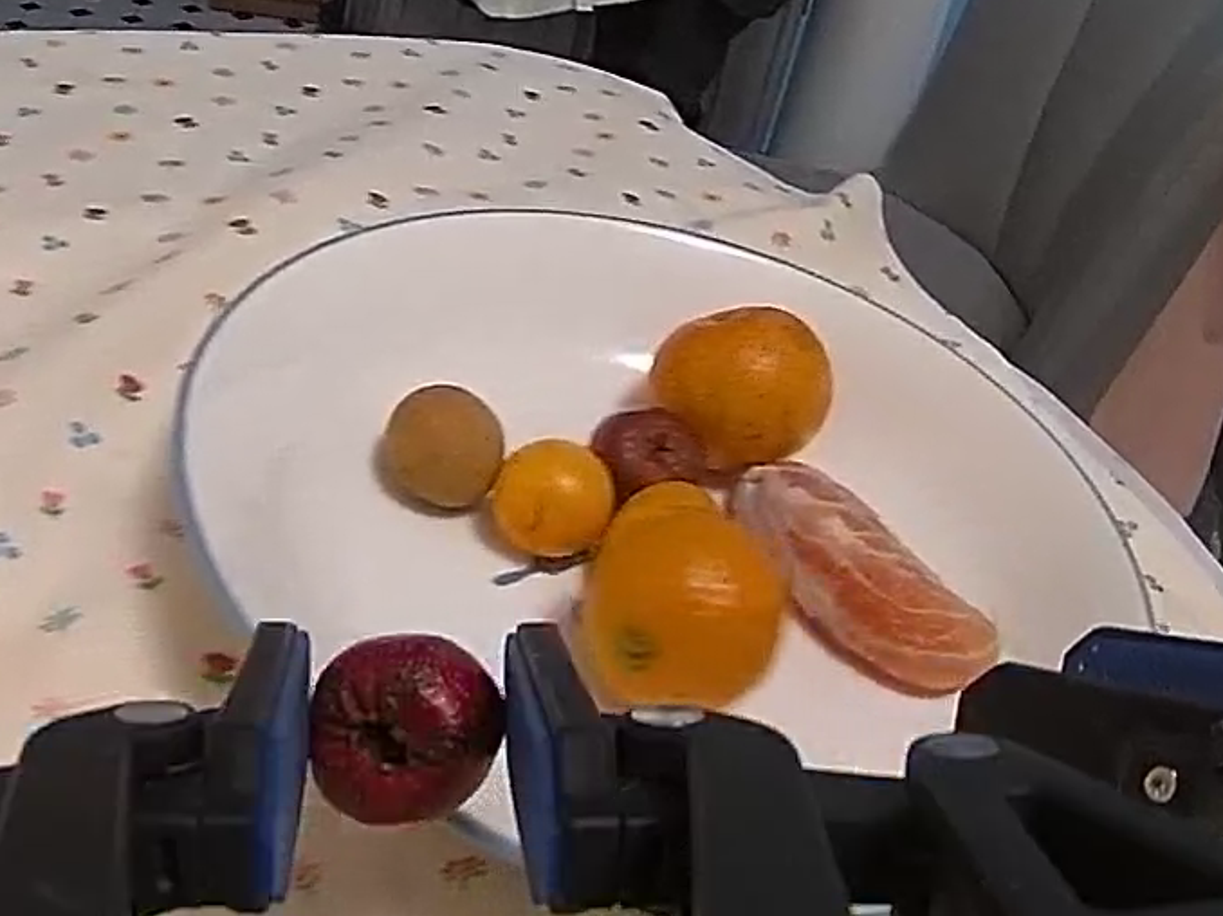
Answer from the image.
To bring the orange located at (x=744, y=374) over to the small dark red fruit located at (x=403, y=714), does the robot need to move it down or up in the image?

down

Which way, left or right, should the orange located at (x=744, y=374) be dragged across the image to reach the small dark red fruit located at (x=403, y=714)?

left

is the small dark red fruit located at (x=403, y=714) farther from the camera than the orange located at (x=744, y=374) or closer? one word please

closer

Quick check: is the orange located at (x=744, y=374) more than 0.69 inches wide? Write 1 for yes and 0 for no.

1

